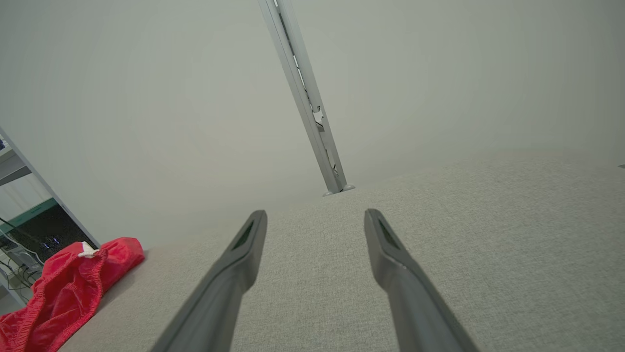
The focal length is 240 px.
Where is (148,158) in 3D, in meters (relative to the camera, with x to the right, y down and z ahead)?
(-0.508, -0.051, 0.757)

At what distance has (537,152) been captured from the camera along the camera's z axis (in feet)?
1.226

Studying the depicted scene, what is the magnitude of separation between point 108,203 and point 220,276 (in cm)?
103.6

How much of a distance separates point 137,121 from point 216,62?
0.307 metres

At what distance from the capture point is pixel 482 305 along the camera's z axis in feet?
0.637

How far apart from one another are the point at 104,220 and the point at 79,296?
0.632m

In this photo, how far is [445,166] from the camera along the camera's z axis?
42.5 cm

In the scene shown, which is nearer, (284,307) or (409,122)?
(284,307)

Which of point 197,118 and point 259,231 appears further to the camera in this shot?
point 197,118

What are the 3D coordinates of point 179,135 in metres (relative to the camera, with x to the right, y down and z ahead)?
(-0.387, -0.115, 0.717)

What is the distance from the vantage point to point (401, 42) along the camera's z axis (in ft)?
1.907

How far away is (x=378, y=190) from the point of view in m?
0.423

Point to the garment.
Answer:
(63, 290)

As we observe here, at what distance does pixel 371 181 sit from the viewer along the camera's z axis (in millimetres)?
748

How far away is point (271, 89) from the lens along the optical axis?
0.646 metres

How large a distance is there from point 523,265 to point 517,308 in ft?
0.155

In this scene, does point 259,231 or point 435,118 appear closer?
point 259,231

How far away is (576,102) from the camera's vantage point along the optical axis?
1.962 feet
